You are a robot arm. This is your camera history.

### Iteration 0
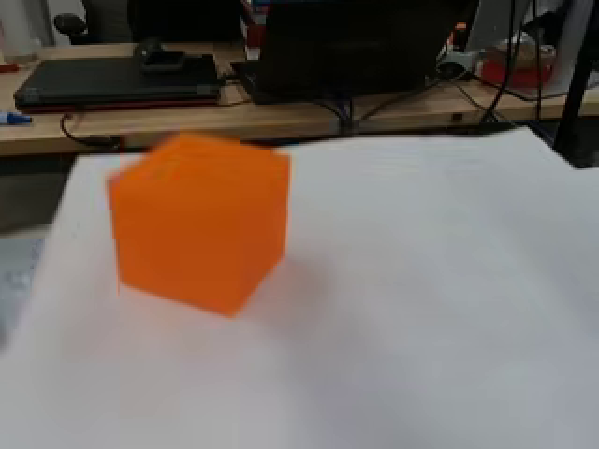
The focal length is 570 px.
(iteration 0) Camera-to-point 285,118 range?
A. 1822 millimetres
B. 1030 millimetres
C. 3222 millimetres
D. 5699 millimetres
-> B. 1030 millimetres

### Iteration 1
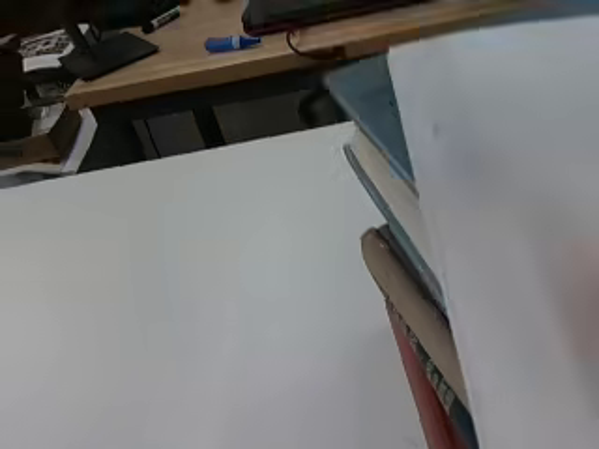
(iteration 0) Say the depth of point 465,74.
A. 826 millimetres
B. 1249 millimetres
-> B. 1249 millimetres
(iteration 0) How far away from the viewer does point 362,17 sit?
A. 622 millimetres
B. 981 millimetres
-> B. 981 millimetres
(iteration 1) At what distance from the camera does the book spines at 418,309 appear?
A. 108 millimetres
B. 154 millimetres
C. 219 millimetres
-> C. 219 millimetres
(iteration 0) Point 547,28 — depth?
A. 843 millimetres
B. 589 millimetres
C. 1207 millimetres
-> C. 1207 millimetres
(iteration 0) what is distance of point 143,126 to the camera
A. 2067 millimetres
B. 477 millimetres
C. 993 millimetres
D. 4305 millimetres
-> C. 993 millimetres
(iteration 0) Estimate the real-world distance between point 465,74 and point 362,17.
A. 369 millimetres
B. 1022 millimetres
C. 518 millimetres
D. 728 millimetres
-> A. 369 millimetres
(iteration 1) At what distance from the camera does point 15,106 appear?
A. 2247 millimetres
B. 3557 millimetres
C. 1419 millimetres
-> C. 1419 millimetres
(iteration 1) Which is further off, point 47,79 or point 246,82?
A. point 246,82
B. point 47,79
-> B. point 47,79
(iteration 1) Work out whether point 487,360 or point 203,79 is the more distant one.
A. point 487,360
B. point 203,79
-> B. point 203,79
